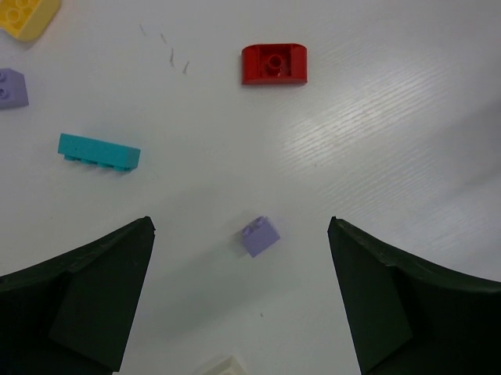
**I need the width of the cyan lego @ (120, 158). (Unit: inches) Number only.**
0.8

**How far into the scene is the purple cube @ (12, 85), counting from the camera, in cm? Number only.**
29.1

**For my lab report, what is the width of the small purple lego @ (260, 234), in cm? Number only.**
3.2

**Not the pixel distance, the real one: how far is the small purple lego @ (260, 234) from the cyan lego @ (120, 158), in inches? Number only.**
5.7

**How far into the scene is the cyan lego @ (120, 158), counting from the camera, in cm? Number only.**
28.0

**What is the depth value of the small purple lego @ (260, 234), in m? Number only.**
0.279

